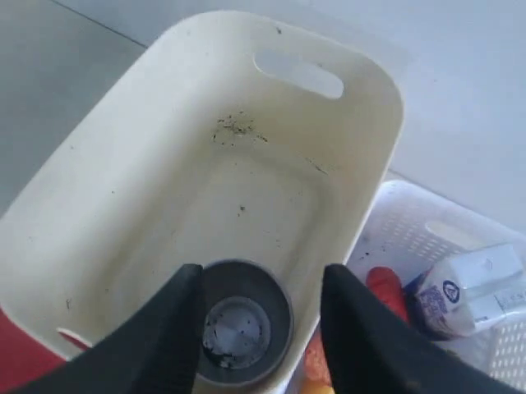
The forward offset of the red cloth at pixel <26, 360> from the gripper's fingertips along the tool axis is 14.6 centimeters.
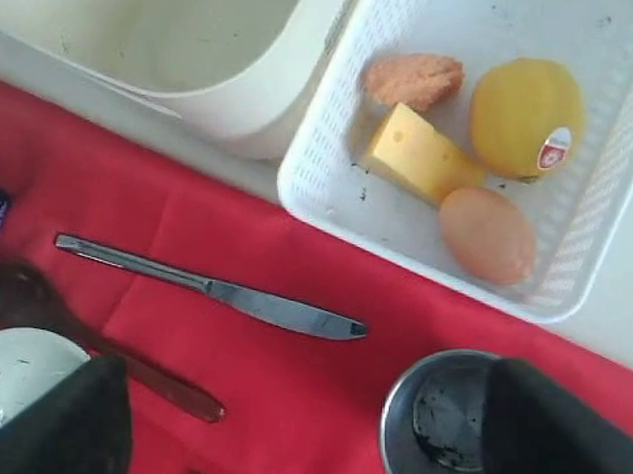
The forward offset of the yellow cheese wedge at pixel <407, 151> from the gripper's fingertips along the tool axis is 23.9 centimeters.
